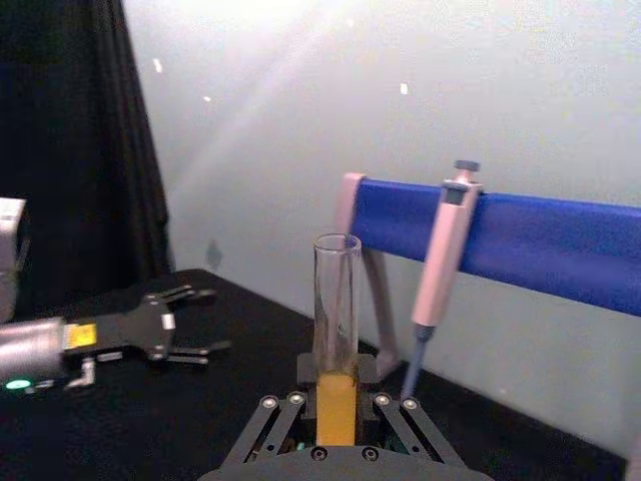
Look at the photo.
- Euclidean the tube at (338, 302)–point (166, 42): 85.7cm
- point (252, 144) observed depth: 69.2cm
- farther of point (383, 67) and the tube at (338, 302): point (383, 67)
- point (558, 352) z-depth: 41.2cm
